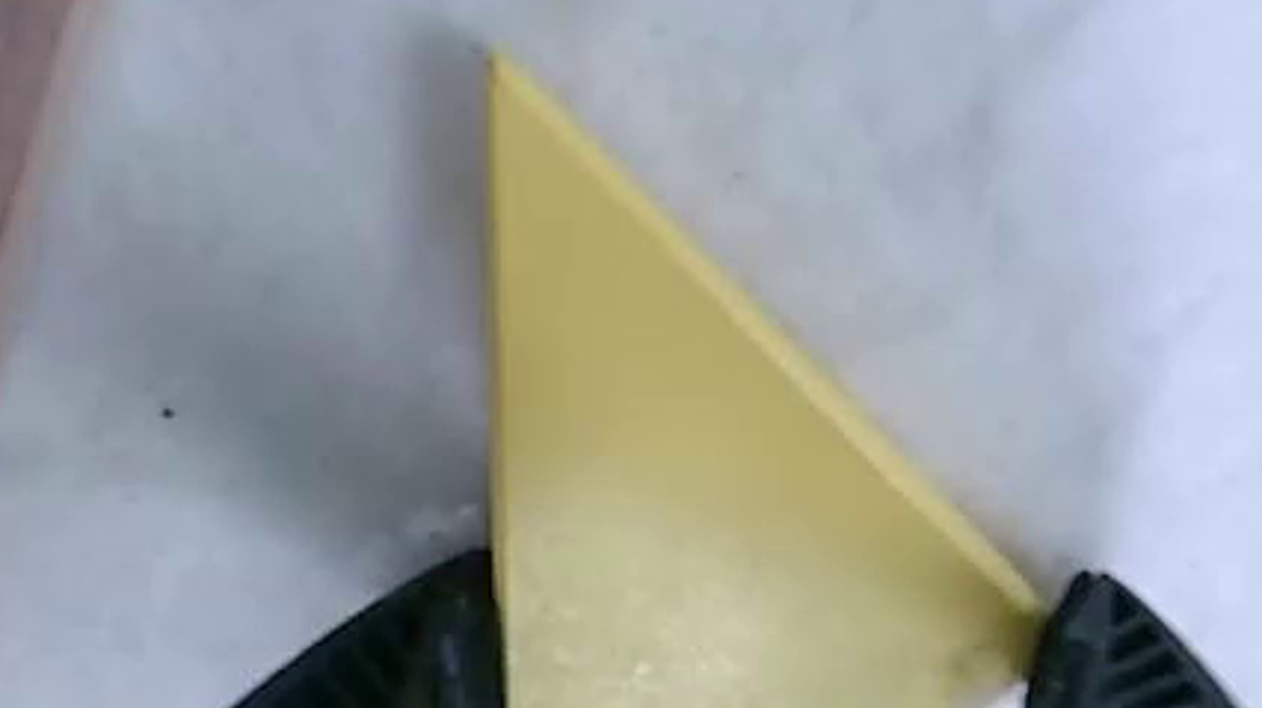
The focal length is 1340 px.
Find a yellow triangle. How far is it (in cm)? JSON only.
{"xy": [753, 614], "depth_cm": 12.5}
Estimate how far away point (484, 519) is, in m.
0.124
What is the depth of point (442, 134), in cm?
11.4
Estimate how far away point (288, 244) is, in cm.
11.8
